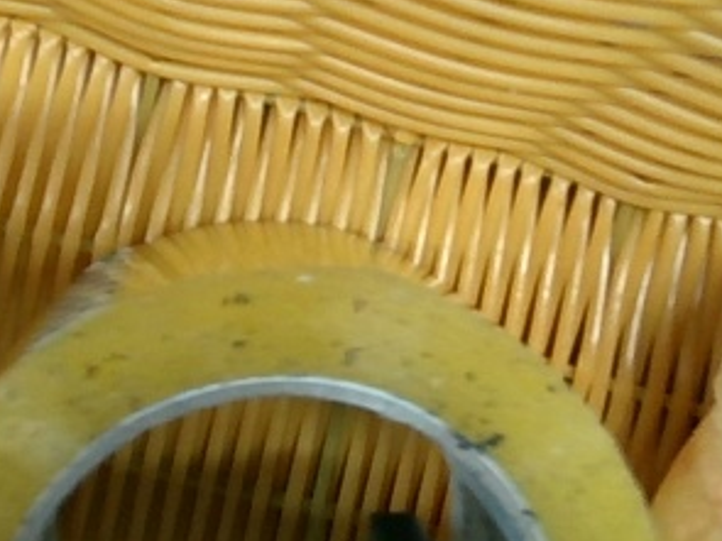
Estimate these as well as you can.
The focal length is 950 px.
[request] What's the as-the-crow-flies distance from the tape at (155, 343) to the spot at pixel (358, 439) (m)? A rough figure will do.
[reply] 0.07
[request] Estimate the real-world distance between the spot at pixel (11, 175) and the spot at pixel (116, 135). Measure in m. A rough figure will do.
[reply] 0.02
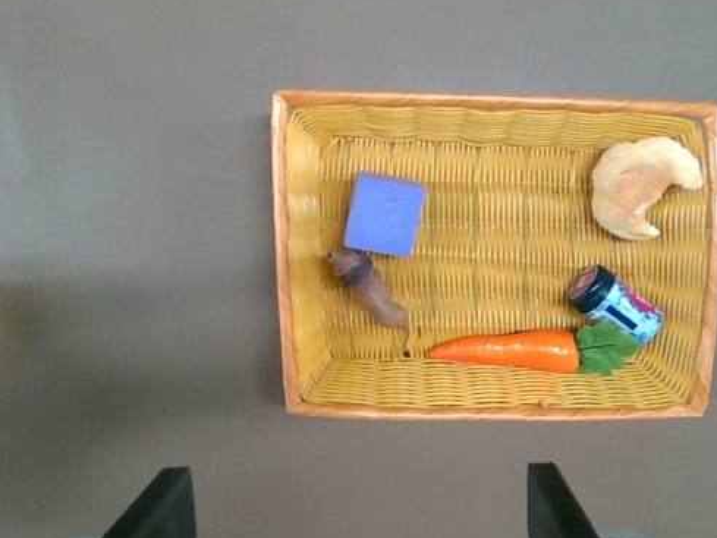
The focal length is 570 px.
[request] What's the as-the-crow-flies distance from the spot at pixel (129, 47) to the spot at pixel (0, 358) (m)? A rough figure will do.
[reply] 0.33
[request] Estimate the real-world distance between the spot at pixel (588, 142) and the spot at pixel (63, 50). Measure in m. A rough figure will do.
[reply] 0.50
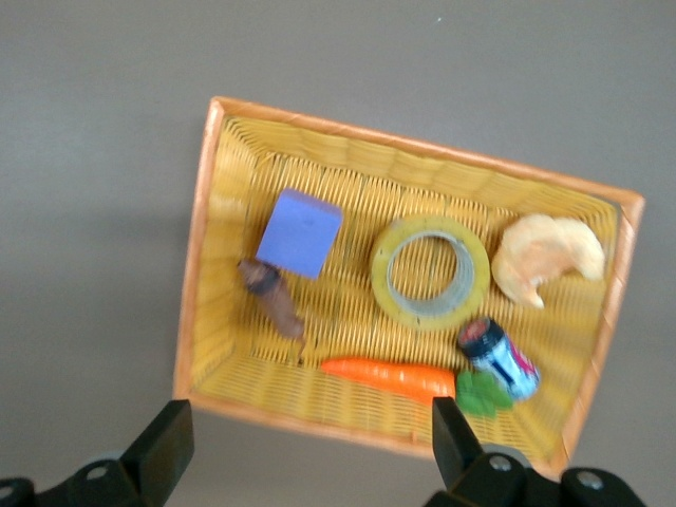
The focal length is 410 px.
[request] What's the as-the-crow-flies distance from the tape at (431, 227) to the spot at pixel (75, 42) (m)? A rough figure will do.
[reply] 0.39
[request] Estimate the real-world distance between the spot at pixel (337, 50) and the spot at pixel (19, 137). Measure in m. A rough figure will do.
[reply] 0.34
